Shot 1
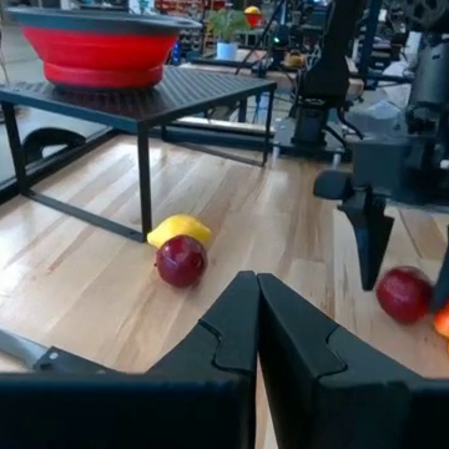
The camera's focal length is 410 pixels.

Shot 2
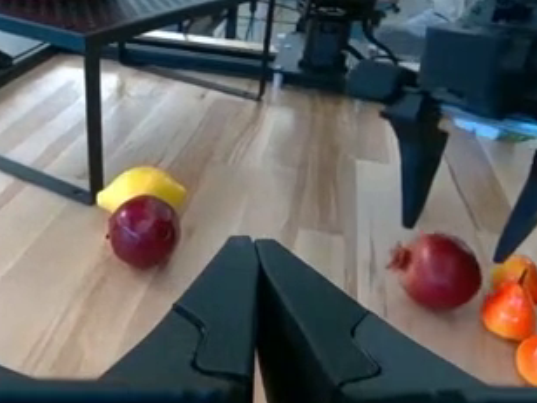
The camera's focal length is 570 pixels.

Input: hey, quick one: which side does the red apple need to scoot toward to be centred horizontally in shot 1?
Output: Left
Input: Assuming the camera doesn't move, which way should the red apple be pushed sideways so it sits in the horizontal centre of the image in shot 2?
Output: Right
